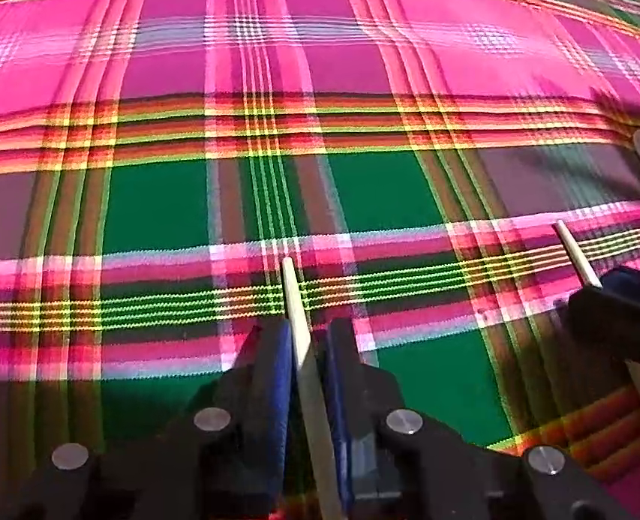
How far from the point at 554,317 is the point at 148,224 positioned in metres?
0.142

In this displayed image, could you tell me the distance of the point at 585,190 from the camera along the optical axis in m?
0.182

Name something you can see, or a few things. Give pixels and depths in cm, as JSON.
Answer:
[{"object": "pale wooden chopstick", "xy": [312, 401], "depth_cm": 11.6}]

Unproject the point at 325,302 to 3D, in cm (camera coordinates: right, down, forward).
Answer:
(0.2, 1.3, 13.9)

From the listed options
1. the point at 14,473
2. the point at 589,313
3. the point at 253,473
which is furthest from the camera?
the point at 589,313

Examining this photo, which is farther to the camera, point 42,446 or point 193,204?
point 193,204

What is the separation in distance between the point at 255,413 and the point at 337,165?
0.104 metres

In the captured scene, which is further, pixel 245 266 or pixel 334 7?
pixel 334 7

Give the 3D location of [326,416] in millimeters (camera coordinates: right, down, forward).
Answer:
(2, 40, 113)

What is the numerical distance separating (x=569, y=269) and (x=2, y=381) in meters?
0.196

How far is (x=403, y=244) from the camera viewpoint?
153 millimetres

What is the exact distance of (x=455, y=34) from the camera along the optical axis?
22.8cm

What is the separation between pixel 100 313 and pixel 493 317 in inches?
4.84

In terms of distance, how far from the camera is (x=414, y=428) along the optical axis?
3.12 inches

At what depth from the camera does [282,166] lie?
16.1 centimetres

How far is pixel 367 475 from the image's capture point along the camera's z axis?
2.83 inches

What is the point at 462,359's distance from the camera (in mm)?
136

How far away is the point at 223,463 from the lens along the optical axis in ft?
0.248
